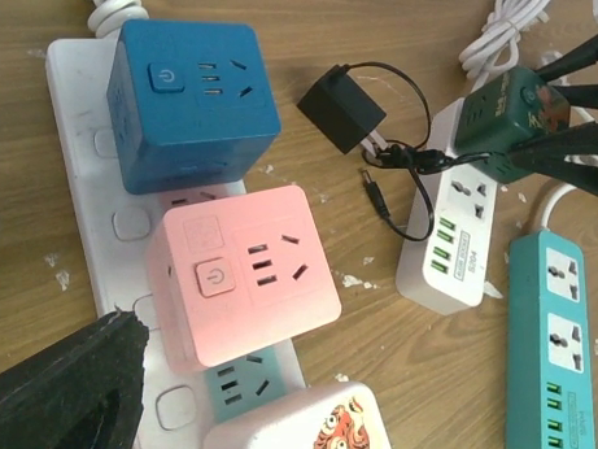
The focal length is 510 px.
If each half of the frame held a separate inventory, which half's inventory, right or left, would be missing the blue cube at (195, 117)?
right

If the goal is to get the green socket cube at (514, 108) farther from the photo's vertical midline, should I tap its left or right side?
left

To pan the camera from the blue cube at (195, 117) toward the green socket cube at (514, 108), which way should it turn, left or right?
right

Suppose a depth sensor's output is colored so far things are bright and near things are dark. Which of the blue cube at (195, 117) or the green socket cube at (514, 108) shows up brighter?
the green socket cube

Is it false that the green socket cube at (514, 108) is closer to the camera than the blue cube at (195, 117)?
yes

